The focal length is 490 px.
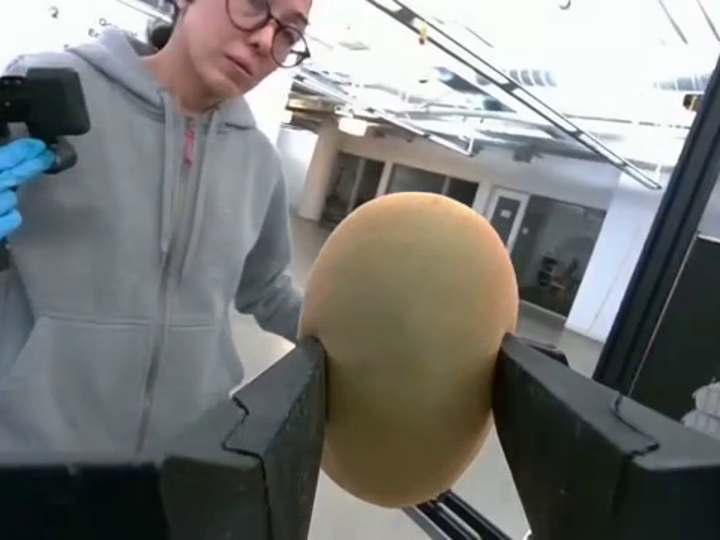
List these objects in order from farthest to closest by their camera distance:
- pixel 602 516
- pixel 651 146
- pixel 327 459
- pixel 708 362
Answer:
pixel 651 146 > pixel 708 362 > pixel 327 459 > pixel 602 516

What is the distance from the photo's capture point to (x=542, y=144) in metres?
5.314

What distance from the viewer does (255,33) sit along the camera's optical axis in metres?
0.524

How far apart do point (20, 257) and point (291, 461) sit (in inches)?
21.47

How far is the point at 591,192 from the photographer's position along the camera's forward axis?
5.277 metres

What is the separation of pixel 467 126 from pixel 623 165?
1683 mm

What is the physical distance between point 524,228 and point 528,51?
1.977 m

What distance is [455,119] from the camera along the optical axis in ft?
17.773

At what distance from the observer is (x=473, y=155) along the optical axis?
555.7cm

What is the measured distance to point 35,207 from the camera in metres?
0.486

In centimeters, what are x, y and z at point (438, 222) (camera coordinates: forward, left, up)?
(10.2, -1.6, 1.0)

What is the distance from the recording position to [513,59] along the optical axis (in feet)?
14.266

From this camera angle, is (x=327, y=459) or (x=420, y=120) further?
(x=420, y=120)

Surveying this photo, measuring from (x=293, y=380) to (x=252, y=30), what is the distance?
532mm

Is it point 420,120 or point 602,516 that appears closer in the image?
point 602,516

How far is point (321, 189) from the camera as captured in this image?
17.393 ft

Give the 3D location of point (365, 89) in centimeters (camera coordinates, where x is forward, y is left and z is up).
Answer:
(531.0, -5.6, 197.5)
